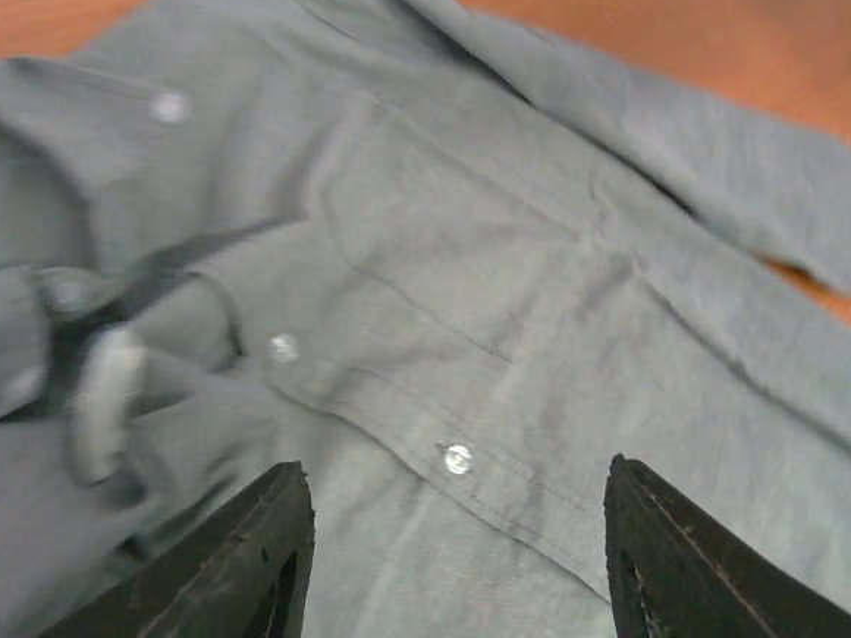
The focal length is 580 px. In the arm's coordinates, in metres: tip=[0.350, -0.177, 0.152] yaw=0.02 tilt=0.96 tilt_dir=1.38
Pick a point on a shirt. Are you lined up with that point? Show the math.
Shirt: pixel (418, 248)
Spot straight below the gripper: (351, 552)
Gap right in the image: about 0.022 m
Gap up in the image: about 0.136 m
Image right, in the arm's axes = (cos(yaw), sin(yaw)) = (cos(0.02), sin(0.02)) = (1.000, 0.020)
Image up, in the arm's axes = (-sin(yaw), cos(yaw)) = (-0.020, 1.000)
Move = gap right * image right + gap up * image up = 0.022 * (1.000, 0.020) + 0.136 * (-0.020, 1.000) = (0.019, 0.136) m
New position = tip + move = (0.350, -0.177) + (0.019, 0.136) = (0.369, -0.041) m
Length of the move = sqrt(0.019^2 + 0.136^2) = 0.137 m
Lined up (within 0.02 m)? 0.137 >= 0.02, so no
